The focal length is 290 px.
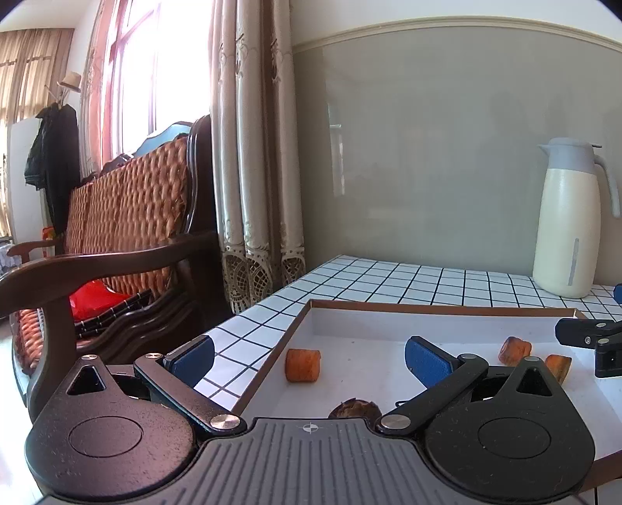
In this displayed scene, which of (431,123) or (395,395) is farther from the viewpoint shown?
(431,123)

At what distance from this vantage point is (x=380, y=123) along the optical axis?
57.2cm

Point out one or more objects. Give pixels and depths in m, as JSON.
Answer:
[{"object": "dark brown fruit", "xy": [356, 409], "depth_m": 0.187}, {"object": "shallow white tray", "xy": [435, 313], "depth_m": 0.288}]

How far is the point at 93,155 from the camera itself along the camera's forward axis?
1.32 m

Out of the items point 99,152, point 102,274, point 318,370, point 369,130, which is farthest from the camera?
point 99,152

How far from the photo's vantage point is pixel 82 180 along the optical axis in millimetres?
1440

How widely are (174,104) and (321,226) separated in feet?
3.09

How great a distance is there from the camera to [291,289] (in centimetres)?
48.4

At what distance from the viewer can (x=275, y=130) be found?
1.984 feet

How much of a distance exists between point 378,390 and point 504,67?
648 mm

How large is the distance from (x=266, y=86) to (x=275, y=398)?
25.09 inches

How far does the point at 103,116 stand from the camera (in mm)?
1304

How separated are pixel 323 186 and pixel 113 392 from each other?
2.188 feet

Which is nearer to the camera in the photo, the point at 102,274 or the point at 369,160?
the point at 102,274

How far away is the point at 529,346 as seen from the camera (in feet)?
0.72

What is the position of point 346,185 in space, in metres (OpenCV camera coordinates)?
(0.084, -0.191, 0.651)

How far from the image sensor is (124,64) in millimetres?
1250

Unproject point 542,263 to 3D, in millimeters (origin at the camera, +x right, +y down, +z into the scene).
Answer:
(412, -8, 394)
